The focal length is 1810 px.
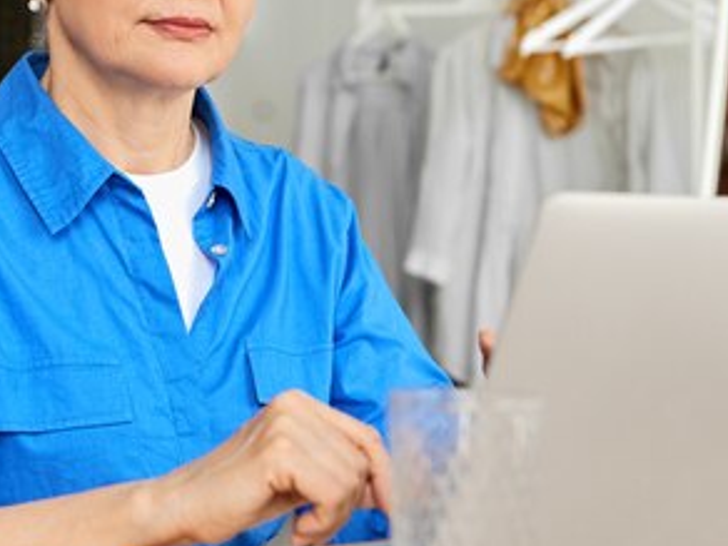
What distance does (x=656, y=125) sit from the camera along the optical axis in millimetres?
3533

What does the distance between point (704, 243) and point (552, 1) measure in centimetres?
273

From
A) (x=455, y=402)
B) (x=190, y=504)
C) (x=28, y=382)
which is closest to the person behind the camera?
(x=455, y=402)

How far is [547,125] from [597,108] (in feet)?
0.38

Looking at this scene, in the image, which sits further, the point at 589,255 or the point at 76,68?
the point at 76,68

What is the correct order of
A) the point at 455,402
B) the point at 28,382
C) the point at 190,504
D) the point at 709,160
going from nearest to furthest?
1. the point at 455,402
2. the point at 190,504
3. the point at 28,382
4. the point at 709,160

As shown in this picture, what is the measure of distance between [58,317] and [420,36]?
2.88 m

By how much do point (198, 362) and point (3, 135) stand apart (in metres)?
0.27

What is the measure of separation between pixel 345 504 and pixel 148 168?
588mm

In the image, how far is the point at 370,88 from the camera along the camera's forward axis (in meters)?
4.08

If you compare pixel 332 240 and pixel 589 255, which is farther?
pixel 332 240

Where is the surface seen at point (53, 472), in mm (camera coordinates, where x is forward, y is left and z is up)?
(1526, 262, -168)

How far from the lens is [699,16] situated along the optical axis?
341cm

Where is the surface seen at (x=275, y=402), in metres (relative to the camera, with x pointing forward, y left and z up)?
(1.20, 0.06, -0.09)

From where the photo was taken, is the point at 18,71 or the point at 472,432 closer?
the point at 472,432

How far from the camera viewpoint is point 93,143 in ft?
5.58

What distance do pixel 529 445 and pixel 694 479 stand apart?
0.28 m

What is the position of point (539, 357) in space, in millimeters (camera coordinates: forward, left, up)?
(964, -93, -45)

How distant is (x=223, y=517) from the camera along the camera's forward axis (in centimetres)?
120

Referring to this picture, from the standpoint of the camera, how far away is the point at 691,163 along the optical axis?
3.57 m

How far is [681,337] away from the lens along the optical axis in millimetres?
1033

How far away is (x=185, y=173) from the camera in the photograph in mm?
1726

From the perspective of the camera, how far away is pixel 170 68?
1.66 meters
